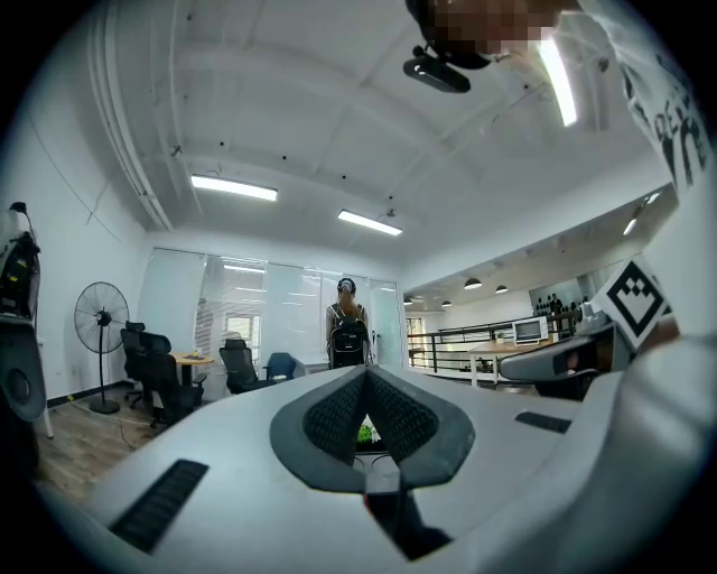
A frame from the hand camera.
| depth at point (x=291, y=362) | 2454 millimetres |
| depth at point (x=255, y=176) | 2325 millimetres |
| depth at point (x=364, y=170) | 2649 millimetres |
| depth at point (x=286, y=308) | 2813 millimetres |
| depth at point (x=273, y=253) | 2931 millimetres |
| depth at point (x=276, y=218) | 3089 millimetres |
